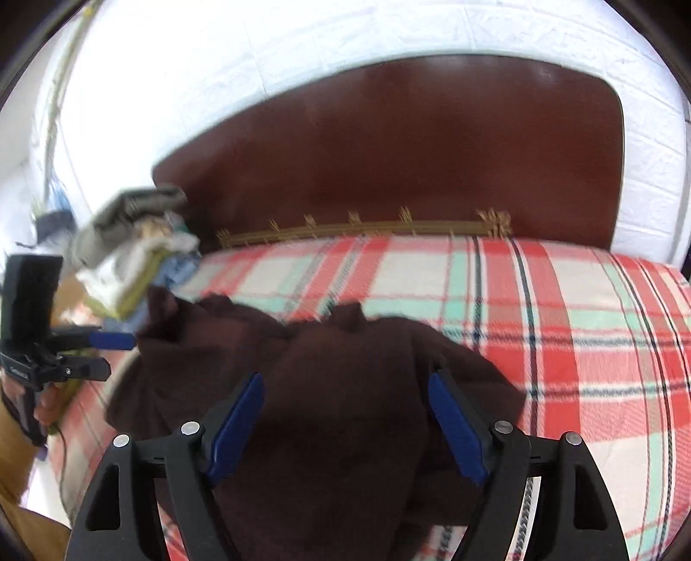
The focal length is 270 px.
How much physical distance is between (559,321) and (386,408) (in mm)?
171

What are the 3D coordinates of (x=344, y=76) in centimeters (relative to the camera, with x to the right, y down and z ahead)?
(-0.2, -26.1, 22.8)

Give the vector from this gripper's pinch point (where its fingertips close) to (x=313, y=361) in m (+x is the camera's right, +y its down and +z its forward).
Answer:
(-0.023, 0.004, 0.042)

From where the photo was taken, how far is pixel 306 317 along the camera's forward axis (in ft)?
0.867

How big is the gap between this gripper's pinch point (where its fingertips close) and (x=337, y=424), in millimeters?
39

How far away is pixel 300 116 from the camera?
0.277m

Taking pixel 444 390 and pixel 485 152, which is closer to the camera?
pixel 444 390

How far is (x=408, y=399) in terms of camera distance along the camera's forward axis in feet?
0.463

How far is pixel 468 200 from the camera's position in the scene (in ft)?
0.927

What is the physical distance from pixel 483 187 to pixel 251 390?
31.3cm

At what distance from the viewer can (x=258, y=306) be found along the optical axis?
0.303 meters

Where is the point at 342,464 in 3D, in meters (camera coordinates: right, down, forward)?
(-0.002, 0.092, 0.127)

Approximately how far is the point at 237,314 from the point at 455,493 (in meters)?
0.246

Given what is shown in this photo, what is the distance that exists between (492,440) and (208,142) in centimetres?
49.1

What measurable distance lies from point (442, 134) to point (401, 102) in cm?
5.9

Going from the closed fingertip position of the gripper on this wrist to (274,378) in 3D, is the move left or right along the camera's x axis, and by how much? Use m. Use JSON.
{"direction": "left", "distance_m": 0.050}

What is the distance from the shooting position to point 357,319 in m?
0.207

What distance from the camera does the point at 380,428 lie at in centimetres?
13.7

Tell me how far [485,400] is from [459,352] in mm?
40

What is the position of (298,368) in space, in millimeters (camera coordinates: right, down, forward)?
(-32, 45, 170)

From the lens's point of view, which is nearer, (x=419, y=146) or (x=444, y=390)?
(x=444, y=390)

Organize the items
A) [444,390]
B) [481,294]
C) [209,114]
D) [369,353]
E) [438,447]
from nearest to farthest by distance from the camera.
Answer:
1. [444,390]
2. [438,447]
3. [369,353]
4. [481,294]
5. [209,114]

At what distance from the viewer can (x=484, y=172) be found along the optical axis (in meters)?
0.253

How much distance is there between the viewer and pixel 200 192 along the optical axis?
0.410 meters

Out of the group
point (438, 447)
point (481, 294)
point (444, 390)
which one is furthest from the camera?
point (481, 294)

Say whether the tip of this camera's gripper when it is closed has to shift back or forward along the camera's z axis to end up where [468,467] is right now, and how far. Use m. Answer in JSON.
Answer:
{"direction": "back", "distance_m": 0.066}
